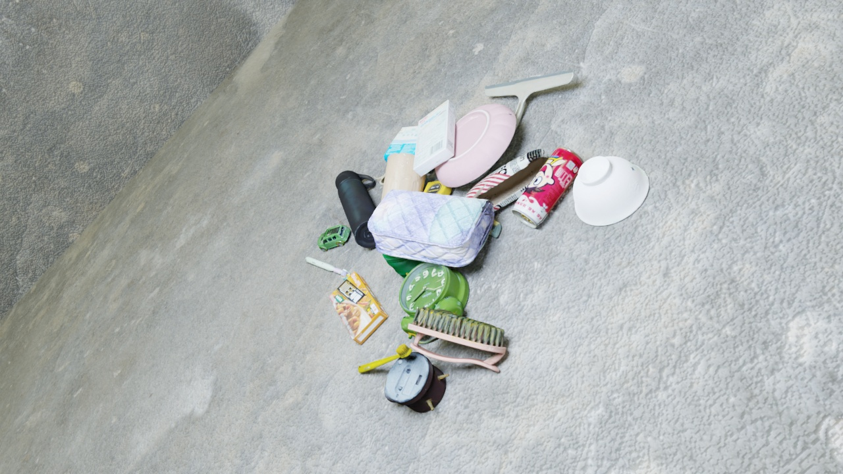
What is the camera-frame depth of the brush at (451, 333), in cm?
89.9
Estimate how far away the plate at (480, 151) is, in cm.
115.0
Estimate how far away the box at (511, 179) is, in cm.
106.3
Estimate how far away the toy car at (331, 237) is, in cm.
134.6
